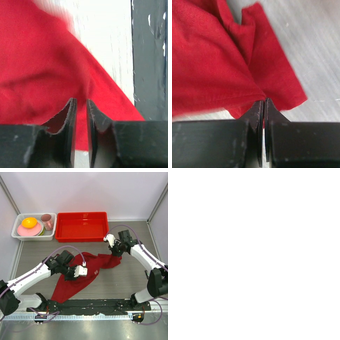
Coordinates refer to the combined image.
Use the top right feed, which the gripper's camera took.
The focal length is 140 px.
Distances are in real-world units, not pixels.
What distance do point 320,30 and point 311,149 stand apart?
236 mm

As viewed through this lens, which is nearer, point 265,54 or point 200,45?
point 200,45

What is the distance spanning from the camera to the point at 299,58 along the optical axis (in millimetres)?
233

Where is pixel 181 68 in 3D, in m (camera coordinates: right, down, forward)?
(-0.111, -0.024, 0.214)

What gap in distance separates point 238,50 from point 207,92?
74 millimetres

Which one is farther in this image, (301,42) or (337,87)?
(337,87)

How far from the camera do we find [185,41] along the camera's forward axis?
0.20m

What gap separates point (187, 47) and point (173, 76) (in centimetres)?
5.2

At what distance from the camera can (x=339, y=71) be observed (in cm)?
24.0

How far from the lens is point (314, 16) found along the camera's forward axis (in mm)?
213

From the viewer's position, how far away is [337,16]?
0.700 feet

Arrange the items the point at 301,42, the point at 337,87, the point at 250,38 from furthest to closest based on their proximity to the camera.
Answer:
the point at 337,87
the point at 301,42
the point at 250,38

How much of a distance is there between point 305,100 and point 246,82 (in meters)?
0.13

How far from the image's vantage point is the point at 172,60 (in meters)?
0.21

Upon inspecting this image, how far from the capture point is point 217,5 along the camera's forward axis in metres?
0.20

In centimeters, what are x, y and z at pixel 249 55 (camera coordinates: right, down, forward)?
(-1.0, -4.4, 21.4)

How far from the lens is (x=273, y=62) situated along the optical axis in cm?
23.1
